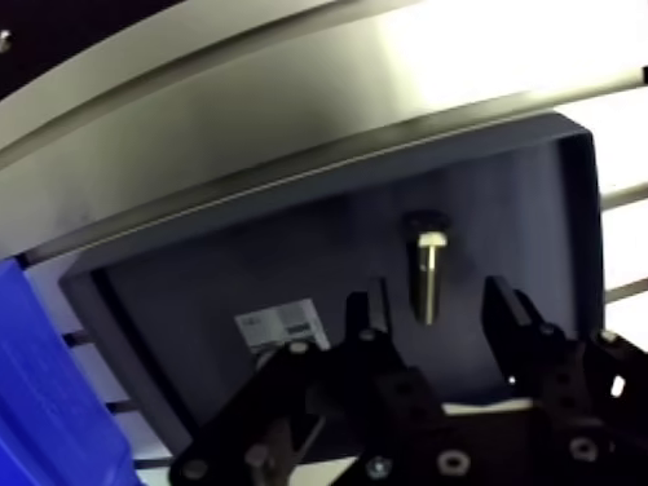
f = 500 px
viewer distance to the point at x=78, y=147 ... 19.0 cm
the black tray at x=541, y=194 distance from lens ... 17.9 cm
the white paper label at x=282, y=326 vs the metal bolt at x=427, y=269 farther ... the white paper label
